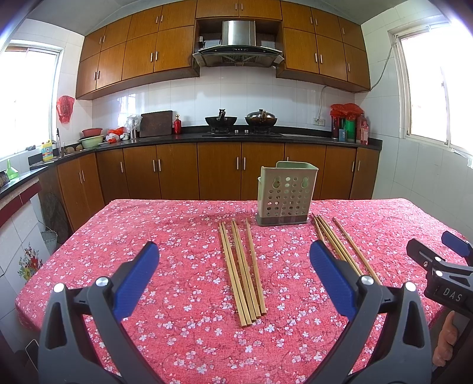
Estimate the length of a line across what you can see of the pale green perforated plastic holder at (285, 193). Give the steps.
True size ≈ 15.4 cm
Edge pixels: (284, 224), (289, 161)
Apparent size = sqrt((289 - 284)^2 + (224 - 161)^2) = 63 px
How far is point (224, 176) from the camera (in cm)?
158.4
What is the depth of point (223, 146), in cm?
148.9
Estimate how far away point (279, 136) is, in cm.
157.6
